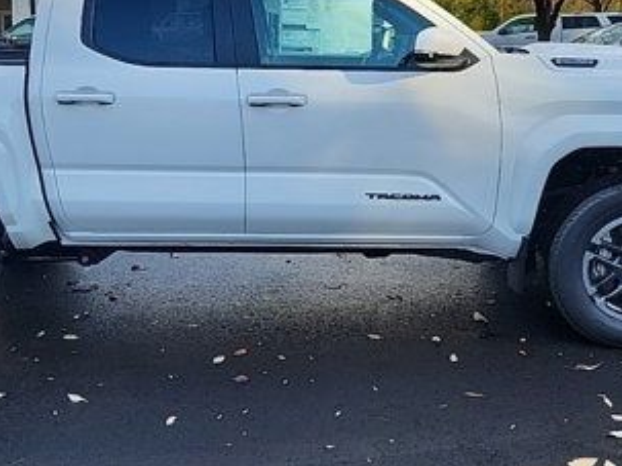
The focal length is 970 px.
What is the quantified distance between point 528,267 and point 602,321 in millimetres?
454

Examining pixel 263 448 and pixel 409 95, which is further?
pixel 409 95

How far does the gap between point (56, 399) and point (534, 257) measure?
2541mm

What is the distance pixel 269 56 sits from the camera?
4.71 meters

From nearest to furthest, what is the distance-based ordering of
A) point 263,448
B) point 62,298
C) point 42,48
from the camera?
point 263,448
point 42,48
point 62,298

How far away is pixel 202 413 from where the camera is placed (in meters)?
4.20

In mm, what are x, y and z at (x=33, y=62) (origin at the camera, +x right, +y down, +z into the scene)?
(-1356, -833, 4611)

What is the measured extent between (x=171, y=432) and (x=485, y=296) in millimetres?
2528

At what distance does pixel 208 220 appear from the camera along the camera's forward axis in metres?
4.79

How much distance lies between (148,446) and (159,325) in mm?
1520

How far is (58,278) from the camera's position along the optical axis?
631 centimetres

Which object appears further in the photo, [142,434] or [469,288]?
[469,288]

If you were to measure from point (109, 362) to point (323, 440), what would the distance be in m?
1.35

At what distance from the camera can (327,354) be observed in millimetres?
4917

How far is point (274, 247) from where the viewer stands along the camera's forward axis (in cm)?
493

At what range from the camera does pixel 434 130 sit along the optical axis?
4.70 m

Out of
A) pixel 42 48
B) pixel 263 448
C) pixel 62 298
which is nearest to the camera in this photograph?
pixel 263 448

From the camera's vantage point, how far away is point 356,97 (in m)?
4.65

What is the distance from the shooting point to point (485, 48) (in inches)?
186

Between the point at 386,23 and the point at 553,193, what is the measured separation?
1239mm

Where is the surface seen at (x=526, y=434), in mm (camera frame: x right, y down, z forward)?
(866, 807, 4041)

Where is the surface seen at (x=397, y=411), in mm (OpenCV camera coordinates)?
(365, 761, 4244)
